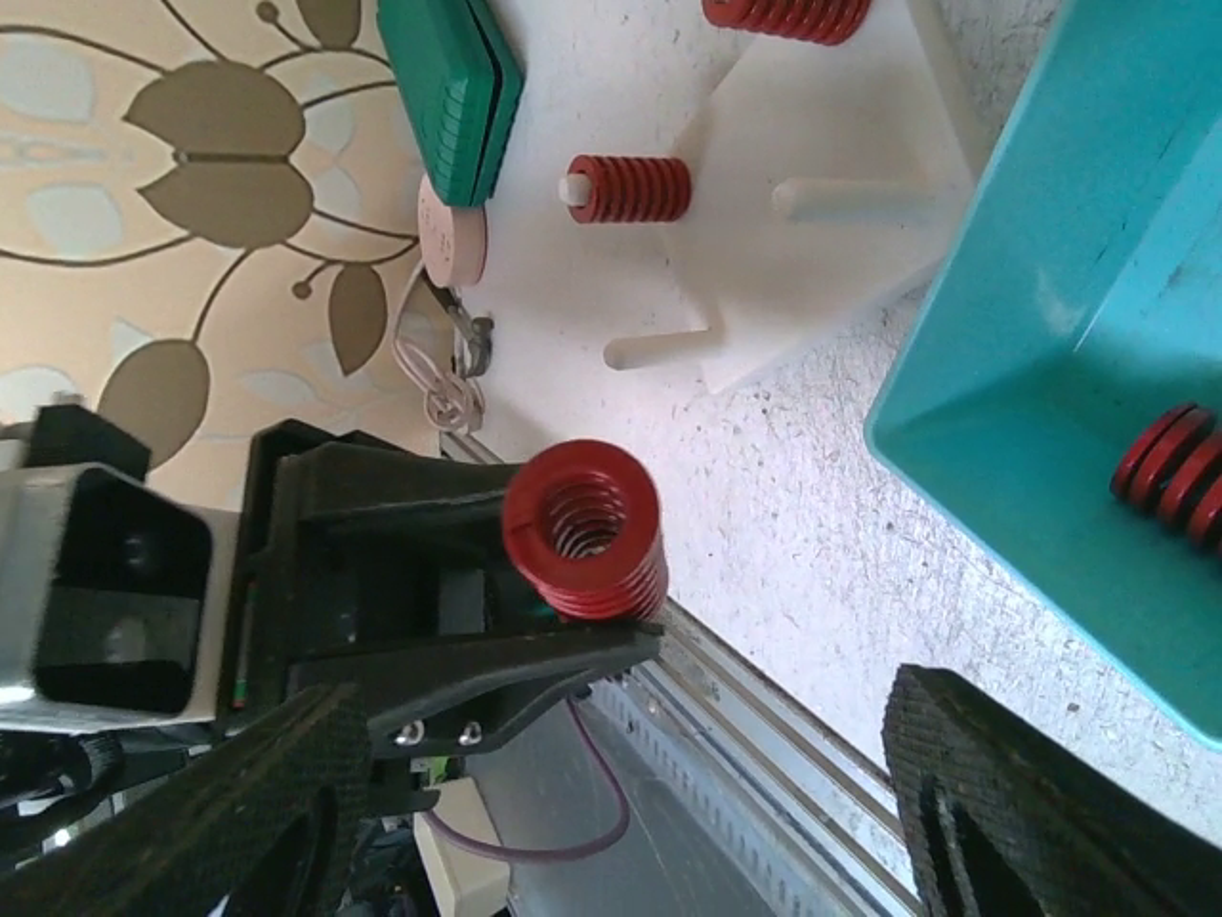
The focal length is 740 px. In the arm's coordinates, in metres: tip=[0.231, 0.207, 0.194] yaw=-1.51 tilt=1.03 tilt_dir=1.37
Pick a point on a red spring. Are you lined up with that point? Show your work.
Red spring: pixel (579, 520)
Where the gripper would land, going straight down: (1185, 504)
Error right in the image ≈ -0.058 m
Error up in the image ≈ 0.005 m (measured parallel to the ground, though from here the point appears below the landing spot)
Image right, in the arm's axes = (cos(yaw), sin(yaw)) = (cos(-1.51), sin(-1.51)) = (0.061, -0.998)
Image up, in the arm's axes = (-sin(yaw), cos(yaw)) = (0.998, 0.061)
Move = error right × image right + error up × image up = -0.058 × (0.061, -0.998) + 0.005 × (0.998, 0.061) = (0.001, 0.058) m
Goal = tip + move = (0.231, 0.207) + (0.001, 0.058) = (0.232, 0.265) m
Distance to move = √(0.001² + 0.058²) = 0.058 m
Lined up (within 0.02 m)? 0.058 ≥ 0.02, so no
